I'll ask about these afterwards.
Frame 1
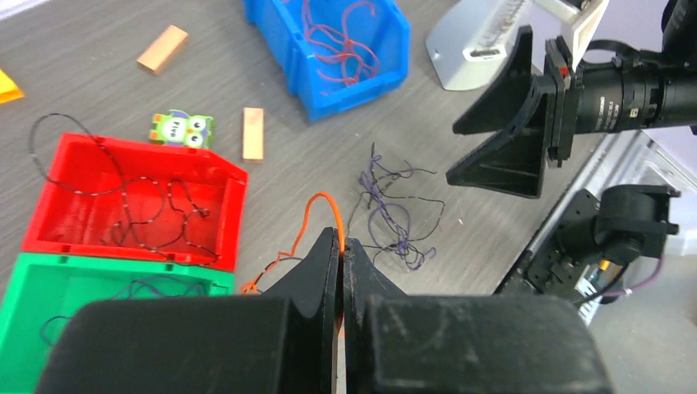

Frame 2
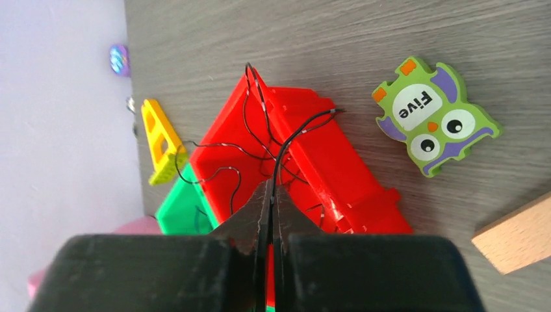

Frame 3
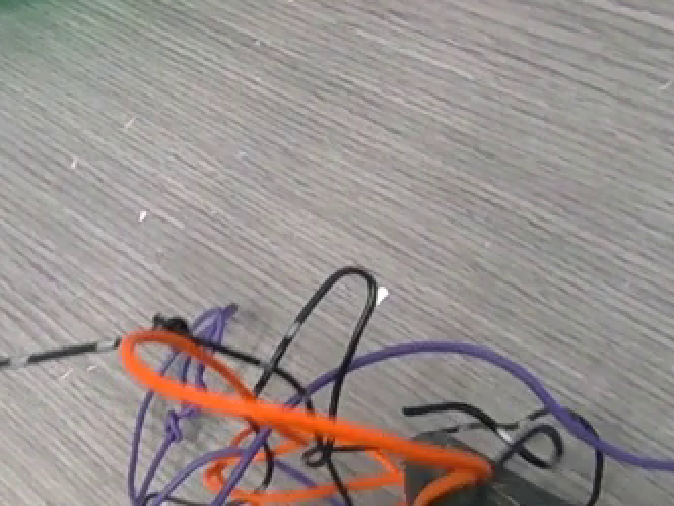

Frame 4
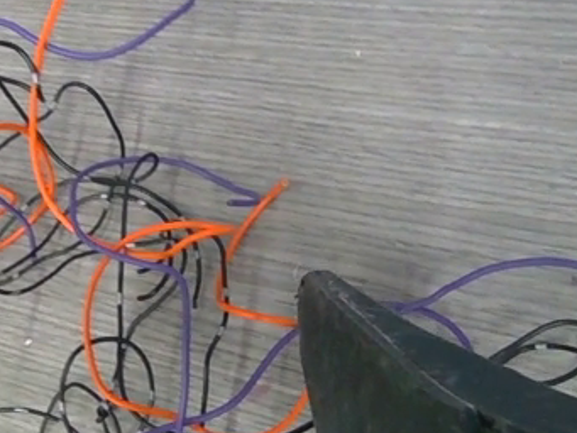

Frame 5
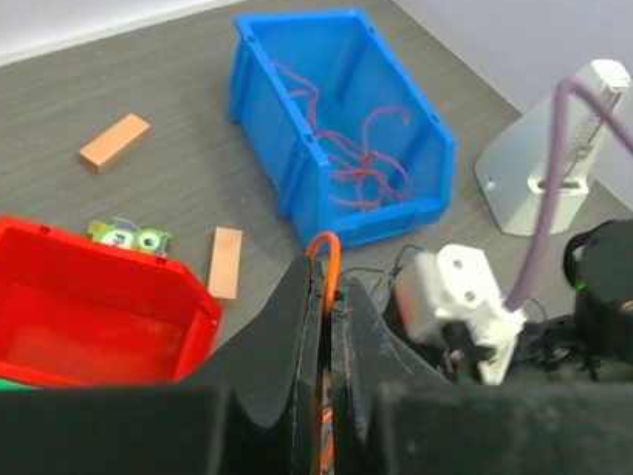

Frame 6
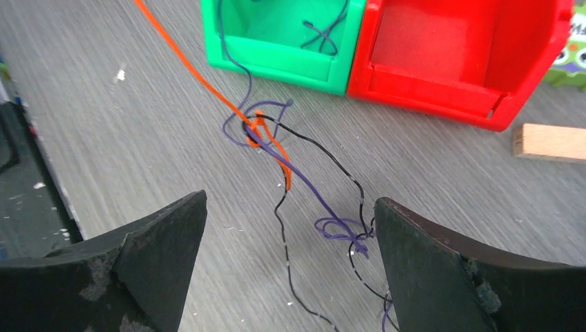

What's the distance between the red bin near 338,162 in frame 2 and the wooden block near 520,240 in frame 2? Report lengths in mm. 110
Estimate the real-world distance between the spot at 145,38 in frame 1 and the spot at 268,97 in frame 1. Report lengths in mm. 186
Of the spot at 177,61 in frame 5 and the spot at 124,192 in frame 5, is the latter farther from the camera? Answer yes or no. no
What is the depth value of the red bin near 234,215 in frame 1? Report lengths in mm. 402
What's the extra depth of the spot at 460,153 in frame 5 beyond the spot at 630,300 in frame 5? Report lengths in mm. 489
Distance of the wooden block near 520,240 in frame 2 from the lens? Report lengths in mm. 155
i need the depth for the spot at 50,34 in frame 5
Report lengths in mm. 730
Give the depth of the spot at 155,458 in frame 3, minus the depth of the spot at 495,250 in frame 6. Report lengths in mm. 164
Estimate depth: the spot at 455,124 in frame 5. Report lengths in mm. 835
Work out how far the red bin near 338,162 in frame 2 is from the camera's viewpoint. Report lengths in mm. 194
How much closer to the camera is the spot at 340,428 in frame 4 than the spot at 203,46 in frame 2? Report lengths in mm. 239
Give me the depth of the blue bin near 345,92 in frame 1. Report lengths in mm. 471
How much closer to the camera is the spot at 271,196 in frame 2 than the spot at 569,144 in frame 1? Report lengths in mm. 166
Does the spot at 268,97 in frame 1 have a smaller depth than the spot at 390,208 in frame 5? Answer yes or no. yes
